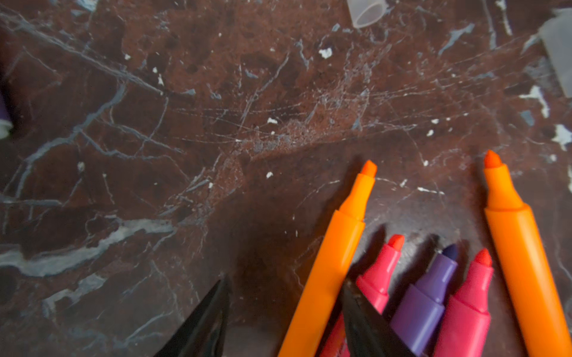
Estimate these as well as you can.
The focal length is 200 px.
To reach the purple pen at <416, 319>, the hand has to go right.
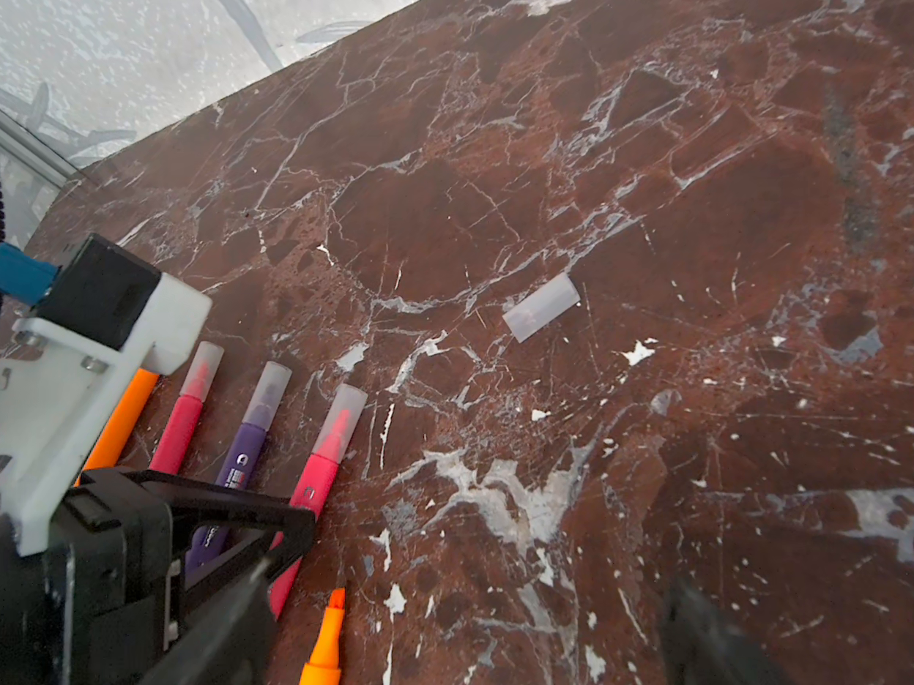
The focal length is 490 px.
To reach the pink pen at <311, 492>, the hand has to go left.
